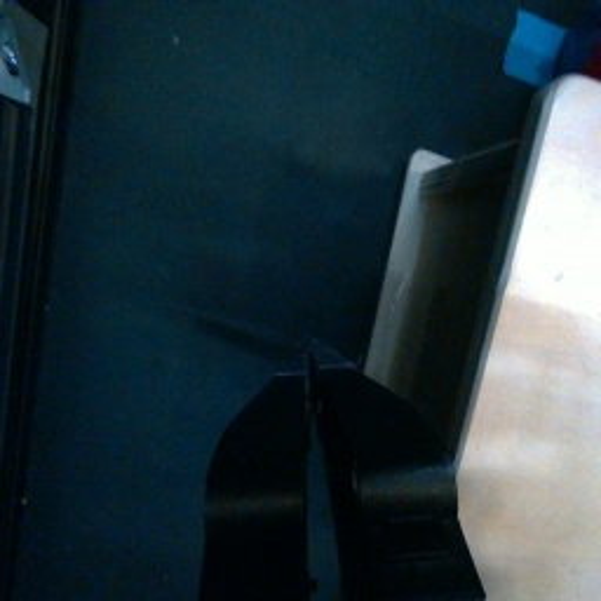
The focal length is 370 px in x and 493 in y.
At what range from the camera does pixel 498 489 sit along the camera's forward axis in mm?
112

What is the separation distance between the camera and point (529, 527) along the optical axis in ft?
0.37

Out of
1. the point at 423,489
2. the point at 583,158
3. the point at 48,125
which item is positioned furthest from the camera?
the point at 48,125

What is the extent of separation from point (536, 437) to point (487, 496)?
0.066ft

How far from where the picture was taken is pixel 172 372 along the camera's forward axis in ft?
0.71

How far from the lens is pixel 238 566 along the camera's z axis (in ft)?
0.22

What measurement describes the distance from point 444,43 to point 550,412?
164 millimetres

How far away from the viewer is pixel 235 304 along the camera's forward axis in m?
0.21

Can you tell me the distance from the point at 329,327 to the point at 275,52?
0.390 ft

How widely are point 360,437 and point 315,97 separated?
0.16 metres

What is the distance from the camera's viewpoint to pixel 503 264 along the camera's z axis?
10.4 centimetres

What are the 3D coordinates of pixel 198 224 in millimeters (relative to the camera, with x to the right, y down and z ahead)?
(-59, -34, 207)

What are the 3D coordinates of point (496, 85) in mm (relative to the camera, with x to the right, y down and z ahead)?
(111, -95, 209)

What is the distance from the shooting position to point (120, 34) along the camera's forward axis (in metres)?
0.19

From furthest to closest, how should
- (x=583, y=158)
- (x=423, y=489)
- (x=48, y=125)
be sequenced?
1. (x=48, y=125)
2. (x=583, y=158)
3. (x=423, y=489)

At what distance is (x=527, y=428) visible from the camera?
110 mm

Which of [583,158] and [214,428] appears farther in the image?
[214,428]

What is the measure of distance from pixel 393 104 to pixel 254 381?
0.475 ft

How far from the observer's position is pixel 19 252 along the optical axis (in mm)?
188

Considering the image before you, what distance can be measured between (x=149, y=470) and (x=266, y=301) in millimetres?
108

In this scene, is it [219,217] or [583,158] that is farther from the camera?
[219,217]

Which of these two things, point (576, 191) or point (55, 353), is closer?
point (576, 191)

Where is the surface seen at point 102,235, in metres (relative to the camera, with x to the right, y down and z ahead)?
(-0.112, -0.029, 0.203)
